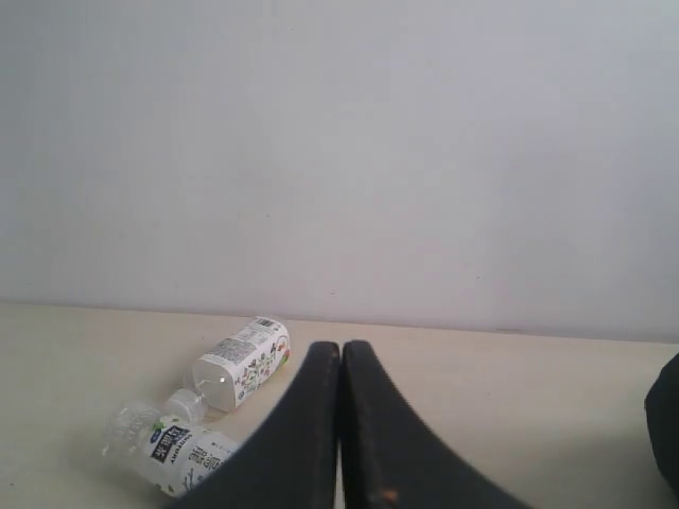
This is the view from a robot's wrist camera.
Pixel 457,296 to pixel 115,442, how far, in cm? approximately 47.7 cm
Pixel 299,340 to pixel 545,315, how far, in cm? approximately 35.3 cm
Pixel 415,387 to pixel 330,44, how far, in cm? approximately 43.7 cm
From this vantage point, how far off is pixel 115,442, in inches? approximately 19.4 in
